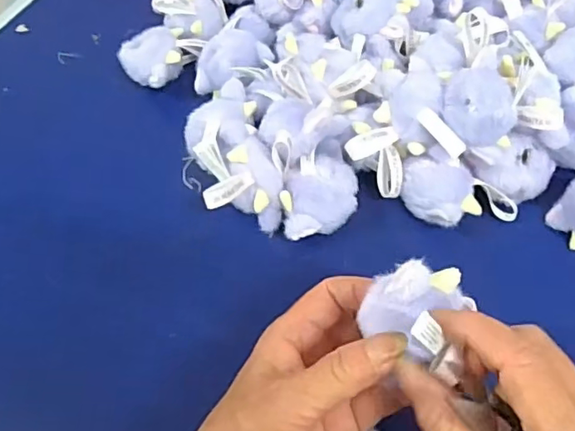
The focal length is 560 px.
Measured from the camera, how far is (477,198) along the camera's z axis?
1.313 feet

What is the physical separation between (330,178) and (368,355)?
156 millimetres

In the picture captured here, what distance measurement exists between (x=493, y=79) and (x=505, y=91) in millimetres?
12

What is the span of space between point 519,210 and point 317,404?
9.30 inches

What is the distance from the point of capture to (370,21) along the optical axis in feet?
1.406

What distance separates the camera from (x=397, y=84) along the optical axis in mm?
385

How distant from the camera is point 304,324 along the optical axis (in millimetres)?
288

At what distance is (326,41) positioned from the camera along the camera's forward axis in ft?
1.521

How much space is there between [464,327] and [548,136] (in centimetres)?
21.2

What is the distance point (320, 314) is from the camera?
29.1 centimetres

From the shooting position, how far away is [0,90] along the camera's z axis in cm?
50.7

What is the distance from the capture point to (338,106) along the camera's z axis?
0.410 m

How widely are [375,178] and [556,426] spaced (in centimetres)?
22.6

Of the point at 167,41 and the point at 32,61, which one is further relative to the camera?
the point at 32,61

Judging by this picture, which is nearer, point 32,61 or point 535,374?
point 535,374

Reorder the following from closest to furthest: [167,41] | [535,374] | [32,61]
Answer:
1. [535,374]
2. [167,41]
3. [32,61]

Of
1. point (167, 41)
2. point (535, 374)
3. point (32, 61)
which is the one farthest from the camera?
point (32, 61)

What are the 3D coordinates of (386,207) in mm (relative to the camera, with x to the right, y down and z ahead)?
(72, -7, 407)

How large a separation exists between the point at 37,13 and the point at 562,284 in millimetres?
556

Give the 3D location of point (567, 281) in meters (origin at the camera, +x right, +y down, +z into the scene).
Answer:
(0.187, 0.043, 0.380)

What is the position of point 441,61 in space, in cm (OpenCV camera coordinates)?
(11.2, -11.3, 39.8)

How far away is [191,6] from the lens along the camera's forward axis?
1.622 feet
